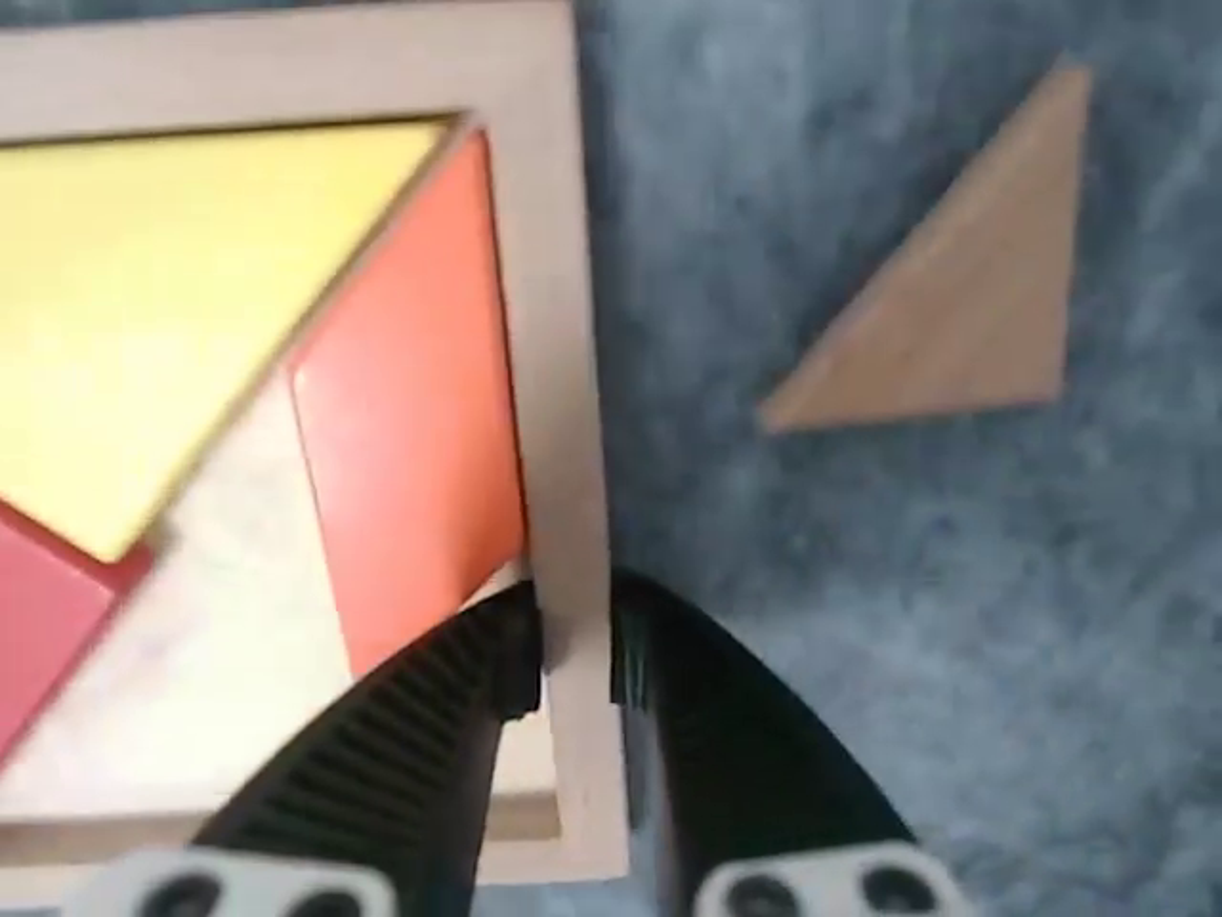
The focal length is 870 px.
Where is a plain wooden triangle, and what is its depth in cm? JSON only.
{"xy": [955, 308], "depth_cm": 9.3}
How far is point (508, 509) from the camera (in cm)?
10.4
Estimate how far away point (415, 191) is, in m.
0.09
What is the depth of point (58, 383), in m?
0.10
